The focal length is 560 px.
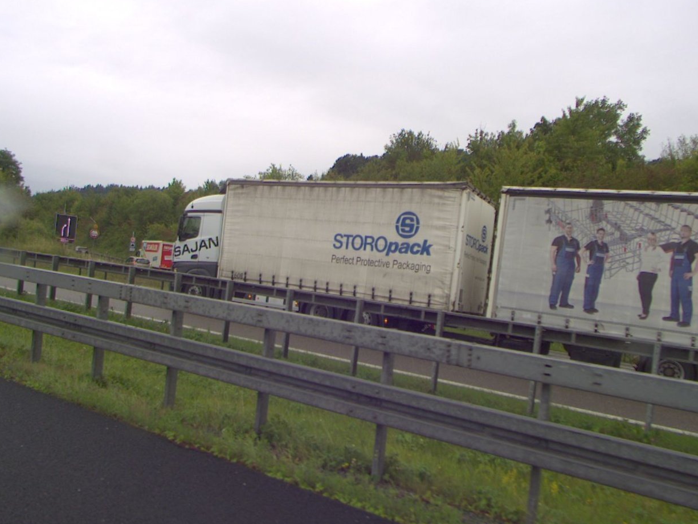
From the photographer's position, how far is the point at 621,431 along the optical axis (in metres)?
6.67

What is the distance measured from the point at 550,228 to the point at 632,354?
20.8ft

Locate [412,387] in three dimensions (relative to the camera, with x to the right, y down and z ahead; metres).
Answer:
(0.91, 1.74, 8.06)

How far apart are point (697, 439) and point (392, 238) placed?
8942 mm

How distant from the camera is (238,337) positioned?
11366 millimetres

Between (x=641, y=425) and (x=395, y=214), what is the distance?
864cm

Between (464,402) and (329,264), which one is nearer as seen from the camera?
(464,402)

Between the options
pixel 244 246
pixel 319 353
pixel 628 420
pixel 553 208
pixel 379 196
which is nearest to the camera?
pixel 628 420

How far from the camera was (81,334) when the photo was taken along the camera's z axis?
6433 millimetres

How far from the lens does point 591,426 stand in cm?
669

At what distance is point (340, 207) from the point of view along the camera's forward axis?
1566cm

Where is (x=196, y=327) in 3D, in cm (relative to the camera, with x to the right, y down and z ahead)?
(-317, 131, 1157)

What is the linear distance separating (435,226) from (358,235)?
2223mm

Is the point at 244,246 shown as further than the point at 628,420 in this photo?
Yes

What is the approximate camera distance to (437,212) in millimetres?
14224

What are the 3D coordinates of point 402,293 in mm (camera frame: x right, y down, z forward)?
(1375, 792, 14469)

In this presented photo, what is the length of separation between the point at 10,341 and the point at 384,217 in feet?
30.0

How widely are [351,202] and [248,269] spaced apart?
12.7 ft

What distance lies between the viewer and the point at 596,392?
3.89 meters

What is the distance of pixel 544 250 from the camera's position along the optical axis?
12.9 meters

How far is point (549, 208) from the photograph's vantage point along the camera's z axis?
1289 cm

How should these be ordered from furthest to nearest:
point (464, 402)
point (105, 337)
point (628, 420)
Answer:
point (464, 402)
point (628, 420)
point (105, 337)

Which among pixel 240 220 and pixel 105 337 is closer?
pixel 105 337
